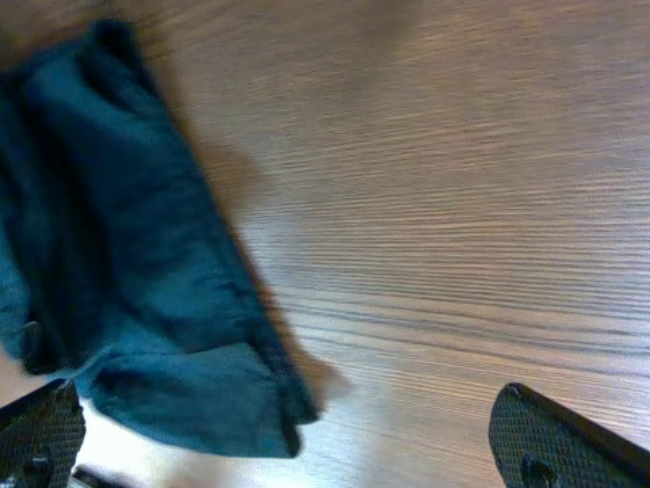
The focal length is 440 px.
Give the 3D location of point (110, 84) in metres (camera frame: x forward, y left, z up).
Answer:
(0.227, 0.116, 0.086)

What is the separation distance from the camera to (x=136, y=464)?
0.514 meters

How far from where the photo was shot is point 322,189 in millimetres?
209

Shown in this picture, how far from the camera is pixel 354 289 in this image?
0.749ft

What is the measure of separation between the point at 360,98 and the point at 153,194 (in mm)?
140

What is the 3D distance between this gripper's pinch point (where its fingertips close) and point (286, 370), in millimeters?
192

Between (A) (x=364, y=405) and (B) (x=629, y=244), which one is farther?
(A) (x=364, y=405)

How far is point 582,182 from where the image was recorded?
15.9 cm

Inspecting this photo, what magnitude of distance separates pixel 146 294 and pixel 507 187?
23.6cm

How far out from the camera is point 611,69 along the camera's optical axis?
0.141m

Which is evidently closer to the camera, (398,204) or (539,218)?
(539,218)

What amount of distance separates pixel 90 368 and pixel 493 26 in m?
0.371

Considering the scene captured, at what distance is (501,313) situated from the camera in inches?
7.76

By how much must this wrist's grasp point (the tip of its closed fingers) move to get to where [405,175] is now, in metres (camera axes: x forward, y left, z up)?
(0.092, -0.042, 0.063)

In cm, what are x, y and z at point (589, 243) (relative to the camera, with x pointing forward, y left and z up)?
(16.8, -9.6, 0.0)

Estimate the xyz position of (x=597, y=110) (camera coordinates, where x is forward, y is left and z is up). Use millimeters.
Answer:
(148, -87, 43)

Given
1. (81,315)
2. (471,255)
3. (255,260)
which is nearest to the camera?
(471,255)

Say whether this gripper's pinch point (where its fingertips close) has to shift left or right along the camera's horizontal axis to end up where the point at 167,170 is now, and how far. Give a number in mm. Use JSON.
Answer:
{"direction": "left", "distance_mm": 80}

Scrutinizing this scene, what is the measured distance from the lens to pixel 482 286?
0.195 m

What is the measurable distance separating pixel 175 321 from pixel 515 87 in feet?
0.808

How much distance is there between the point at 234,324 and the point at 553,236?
0.606 ft

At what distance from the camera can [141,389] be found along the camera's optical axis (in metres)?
0.355

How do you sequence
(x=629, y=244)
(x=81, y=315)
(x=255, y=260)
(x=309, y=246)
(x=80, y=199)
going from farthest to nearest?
(x=81, y=315)
(x=80, y=199)
(x=255, y=260)
(x=309, y=246)
(x=629, y=244)

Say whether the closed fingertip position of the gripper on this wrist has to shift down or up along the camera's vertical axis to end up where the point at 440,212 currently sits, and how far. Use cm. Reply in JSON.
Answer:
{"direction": "up", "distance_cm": 4.8}

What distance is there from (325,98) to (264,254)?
0.096m

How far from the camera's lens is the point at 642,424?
0.632 feet

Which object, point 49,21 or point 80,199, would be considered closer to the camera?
point 49,21
